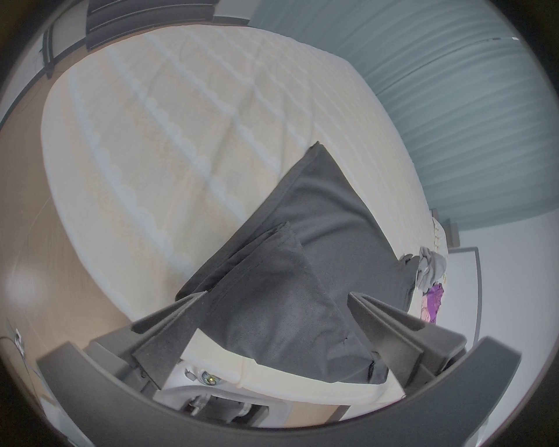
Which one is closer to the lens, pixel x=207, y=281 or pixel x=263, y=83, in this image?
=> pixel x=207, y=281
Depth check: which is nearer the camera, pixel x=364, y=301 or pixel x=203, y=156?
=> pixel x=364, y=301
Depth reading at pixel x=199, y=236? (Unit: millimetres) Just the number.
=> 137
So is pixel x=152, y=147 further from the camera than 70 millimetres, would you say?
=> yes
